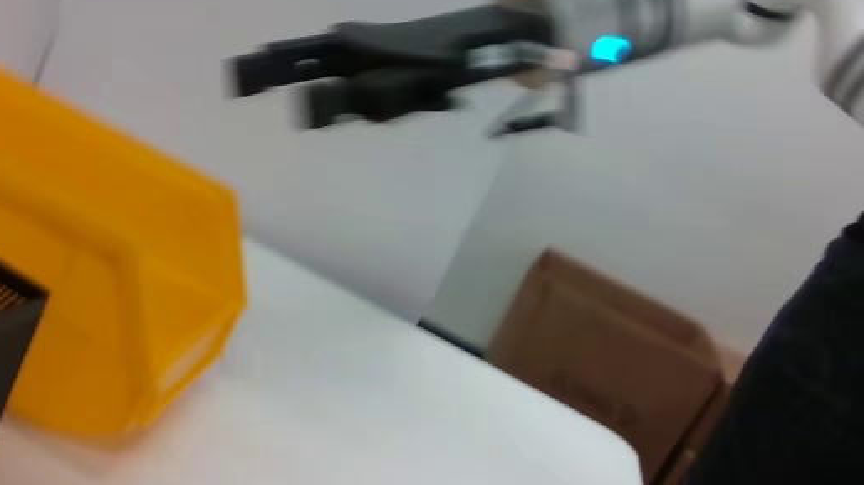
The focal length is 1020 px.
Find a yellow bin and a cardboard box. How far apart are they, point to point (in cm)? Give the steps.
Yellow bin: pixel (42, 215), depth ~ 46.2 cm
Cardboard box: pixel (589, 341), depth ~ 247.5 cm
Gap in the image plane ~ 83.6 cm
Depth gap = 247.5 - 46.2 = 201.3 cm
Total distance = sqrt(gap in the image plane**2 + depth gap**2) = sqrt(83.6**2 + 201.3**2) = 218.0 cm
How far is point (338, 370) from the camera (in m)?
0.71
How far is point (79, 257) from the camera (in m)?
0.46
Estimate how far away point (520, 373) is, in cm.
253.5
